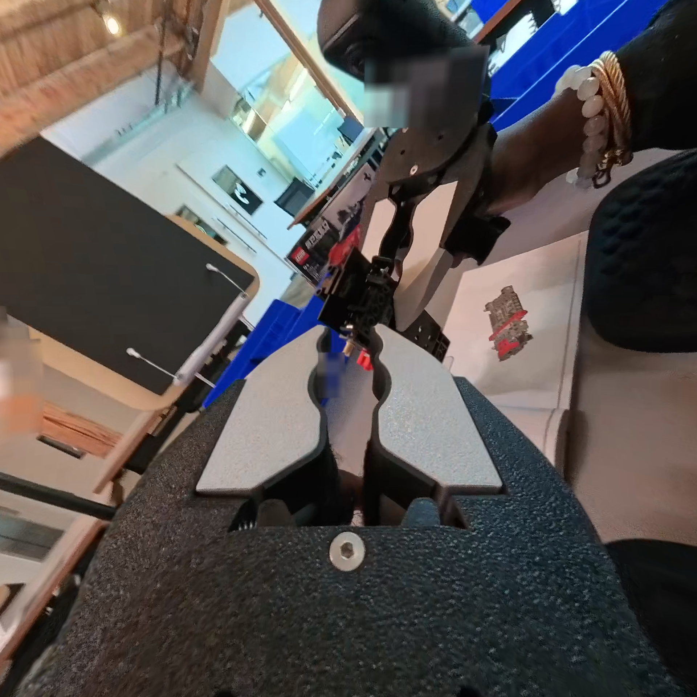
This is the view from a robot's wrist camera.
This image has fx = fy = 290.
**How much is the distance from the surface at 598,245 to the surface at 330,221? Give it in metres. Leave out the unit.**
0.514

**Distance of the surface at 535,187 from the lens? Give it in metres. Leave out the unit.**
0.211

**Does the surface at 89,20 lie farther from the camera than the surface at 464,387? True or false?**
True

**The surface at 501,186 is how far from the camera? Give it in metres. Leave out the unit.**
0.198

**Compute the norm of the vector from the surface at 89,20 to the surface at 464,387. Give it in metres. Leave out the unit.**
5.393

**Check whether the distance from the camera to the surface at 330,221 is below 0.3m. True or false?**
False

**Range to the surface at 199,231? Give it in metres. Leave out the unit.**
0.592

